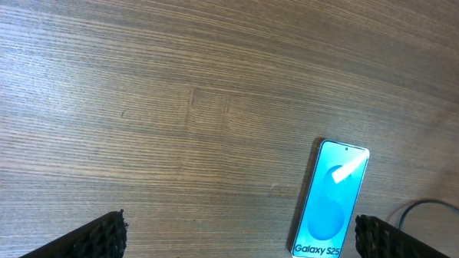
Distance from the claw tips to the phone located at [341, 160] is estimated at 9.1 in.
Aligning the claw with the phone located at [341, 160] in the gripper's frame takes 4.5 in to the right and 3.2 in down.
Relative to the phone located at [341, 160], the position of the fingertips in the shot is lower.
